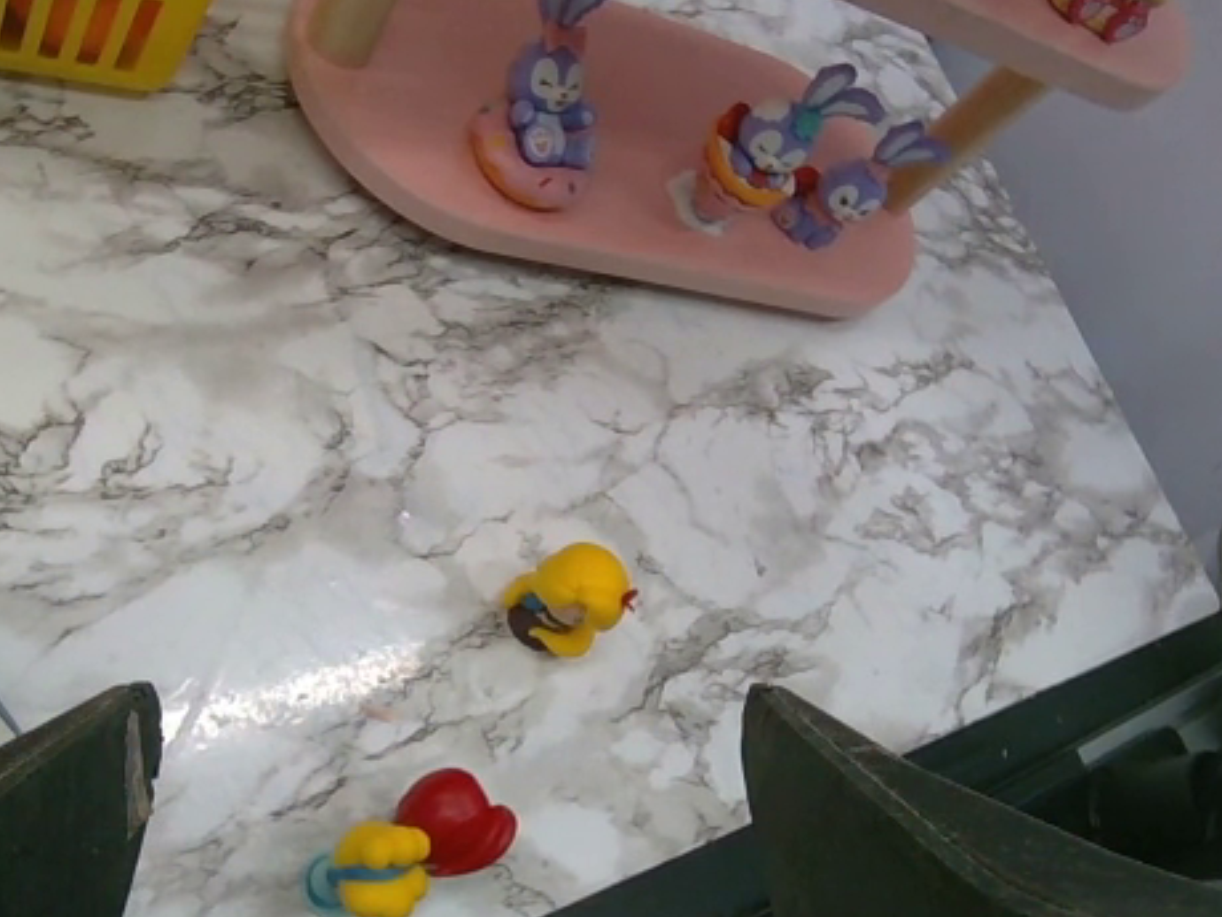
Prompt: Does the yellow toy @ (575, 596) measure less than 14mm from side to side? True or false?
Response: False.

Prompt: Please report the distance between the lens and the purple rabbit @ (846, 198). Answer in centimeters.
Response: 54.2cm.

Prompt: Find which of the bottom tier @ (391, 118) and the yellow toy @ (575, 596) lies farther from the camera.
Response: The bottom tier.

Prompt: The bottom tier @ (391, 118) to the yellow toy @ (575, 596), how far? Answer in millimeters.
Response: 236mm.

